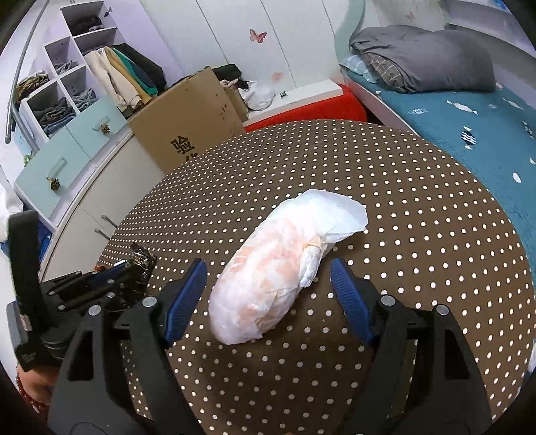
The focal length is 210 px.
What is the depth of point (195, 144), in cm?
96.8
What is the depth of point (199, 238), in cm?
21.0
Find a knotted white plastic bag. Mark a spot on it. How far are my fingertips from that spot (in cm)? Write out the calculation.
Where the fingertips would meet: at (270, 264), depth ≈ 12.9 cm
Knotted white plastic bag: at (278, 260), depth ≈ 10.5 cm
Ahead = object depth - fingertip depth = 10.5 - 12.9 = -2.4 cm
Right of the fingertips ≈ 0.4 cm
Down from the fingertips ≈ -0.9 cm
Total distance = sqrt(ahead^2 + right^2 + down^2) = sqrt((-2.4)^2 + 0.4^2 + (-0.9)^2) = 2.6 cm
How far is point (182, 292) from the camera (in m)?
0.078
